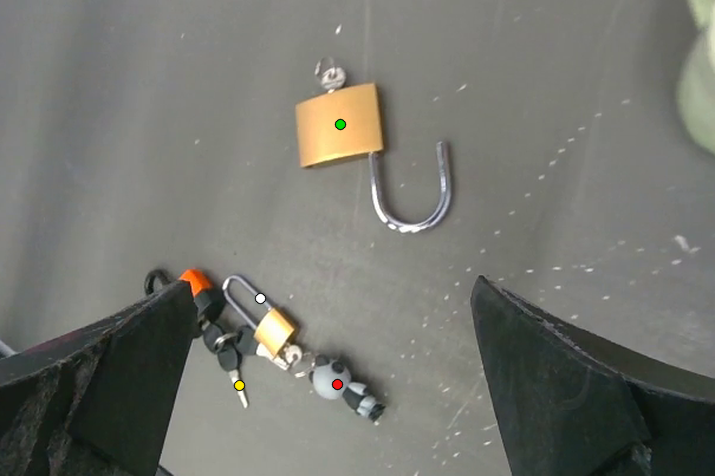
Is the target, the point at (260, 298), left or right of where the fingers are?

Left

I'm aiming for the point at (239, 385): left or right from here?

Left

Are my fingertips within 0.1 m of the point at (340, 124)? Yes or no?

No

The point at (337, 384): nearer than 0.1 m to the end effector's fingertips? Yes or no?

No

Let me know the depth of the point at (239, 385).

0.377 m

